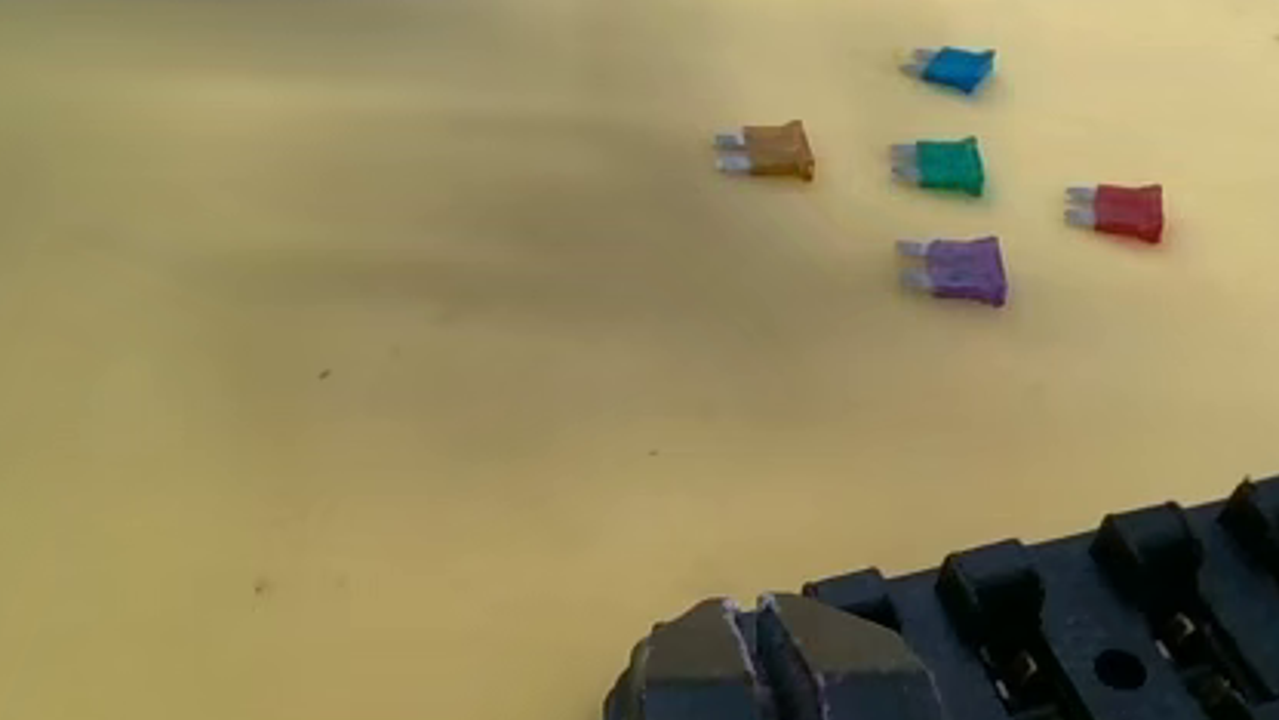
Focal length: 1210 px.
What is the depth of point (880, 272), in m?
0.221
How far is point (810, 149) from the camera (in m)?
0.245
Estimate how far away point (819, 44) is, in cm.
28.9
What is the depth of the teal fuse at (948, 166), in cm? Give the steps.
Physical span ≈ 1.8 cm
Edge pixels: (893, 166), (982, 166)
Span in pixels = 982 - 893 = 89 px
Depth = focal length × physical span / span in pixels = 1210 × 1.8 / 89 = 24.5 cm
